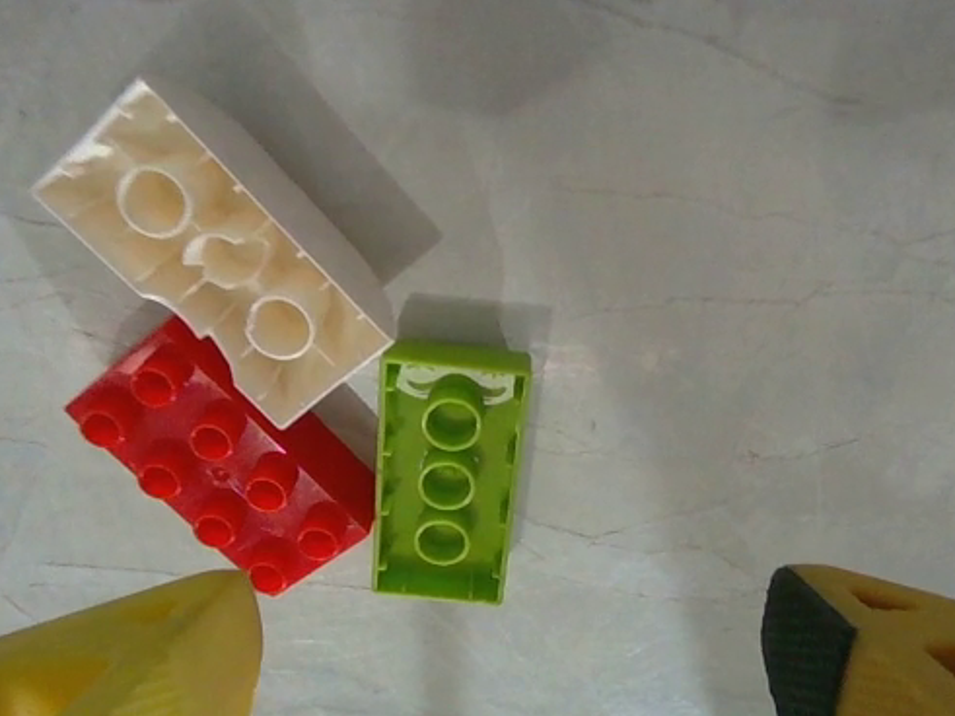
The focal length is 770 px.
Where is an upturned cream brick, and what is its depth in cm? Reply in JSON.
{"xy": [228, 251], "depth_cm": 14.4}
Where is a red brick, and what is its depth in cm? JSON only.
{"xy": [222, 475], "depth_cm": 16.6}
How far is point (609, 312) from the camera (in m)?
0.17
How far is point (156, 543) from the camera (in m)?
0.20
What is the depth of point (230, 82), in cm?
15.1
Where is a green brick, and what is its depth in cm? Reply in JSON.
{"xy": [454, 467], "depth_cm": 17.5}
